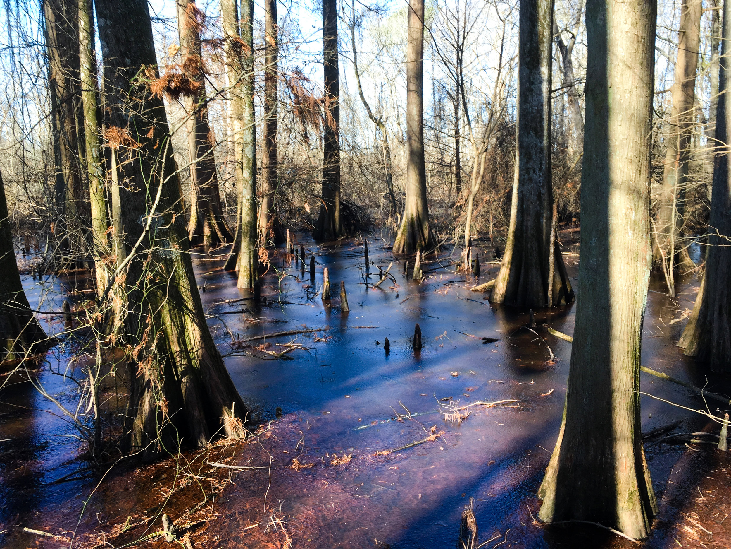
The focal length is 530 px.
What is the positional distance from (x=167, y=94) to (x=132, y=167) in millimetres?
748

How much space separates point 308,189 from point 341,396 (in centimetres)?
1526

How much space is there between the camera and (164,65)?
188 inches

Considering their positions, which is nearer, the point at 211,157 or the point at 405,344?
the point at 211,157

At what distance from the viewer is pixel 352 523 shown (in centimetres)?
416

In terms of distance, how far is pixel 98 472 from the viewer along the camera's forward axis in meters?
4.84

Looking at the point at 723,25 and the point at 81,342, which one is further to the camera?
the point at 723,25

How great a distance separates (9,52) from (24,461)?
550 cm

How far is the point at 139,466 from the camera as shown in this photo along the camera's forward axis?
4895 mm

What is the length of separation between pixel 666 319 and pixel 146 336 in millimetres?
8602

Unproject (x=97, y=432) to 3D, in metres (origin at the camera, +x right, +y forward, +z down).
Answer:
(-2.43, 4.80, 1.44)

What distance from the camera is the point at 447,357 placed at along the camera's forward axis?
7.96 m

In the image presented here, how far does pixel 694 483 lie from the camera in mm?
4434

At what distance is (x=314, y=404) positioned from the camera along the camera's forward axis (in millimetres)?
6426

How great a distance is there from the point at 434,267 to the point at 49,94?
10684 millimetres

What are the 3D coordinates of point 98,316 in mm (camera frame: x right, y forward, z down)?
(-2181, 4328, 339)

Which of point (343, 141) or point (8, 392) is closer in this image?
point (8, 392)

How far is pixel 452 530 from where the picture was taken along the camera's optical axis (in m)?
4.06

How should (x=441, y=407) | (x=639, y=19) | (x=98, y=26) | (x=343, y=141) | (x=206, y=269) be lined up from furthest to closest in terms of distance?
(x=343, y=141) → (x=206, y=269) → (x=441, y=407) → (x=98, y=26) → (x=639, y=19)

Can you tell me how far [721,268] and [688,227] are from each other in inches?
408

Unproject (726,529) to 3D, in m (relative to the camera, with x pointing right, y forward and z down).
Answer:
(2.63, 3.86, 1.86)

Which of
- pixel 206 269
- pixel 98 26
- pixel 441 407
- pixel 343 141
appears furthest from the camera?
pixel 343 141

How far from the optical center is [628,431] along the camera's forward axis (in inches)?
143
